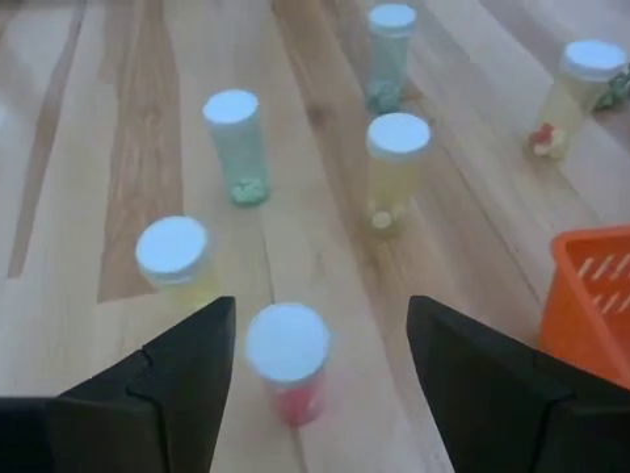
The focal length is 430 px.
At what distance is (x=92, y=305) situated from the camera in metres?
0.21

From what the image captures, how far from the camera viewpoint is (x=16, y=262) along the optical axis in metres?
0.22

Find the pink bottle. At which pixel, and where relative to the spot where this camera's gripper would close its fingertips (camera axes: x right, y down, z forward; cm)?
(288, 361), offset (-1.0, 1.8, 1.7)

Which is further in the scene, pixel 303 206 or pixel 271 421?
pixel 303 206

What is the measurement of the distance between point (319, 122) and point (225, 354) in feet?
0.73

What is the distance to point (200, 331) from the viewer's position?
8.1 centimetres

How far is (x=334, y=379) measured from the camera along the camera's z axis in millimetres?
185

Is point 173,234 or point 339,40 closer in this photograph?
point 173,234

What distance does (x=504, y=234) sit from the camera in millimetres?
229

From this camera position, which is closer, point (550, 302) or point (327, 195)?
point (550, 302)

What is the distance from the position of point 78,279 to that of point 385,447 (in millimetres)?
172

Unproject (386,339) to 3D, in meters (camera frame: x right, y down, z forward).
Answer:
(0.032, 0.047, 0.195)

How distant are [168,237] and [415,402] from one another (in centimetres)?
12.0

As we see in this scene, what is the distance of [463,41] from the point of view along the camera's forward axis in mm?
342

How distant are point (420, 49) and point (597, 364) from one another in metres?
0.27

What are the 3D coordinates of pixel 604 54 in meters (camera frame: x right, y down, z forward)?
(0.140, -0.088, 0.217)

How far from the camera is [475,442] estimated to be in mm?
78

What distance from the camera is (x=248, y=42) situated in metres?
0.35
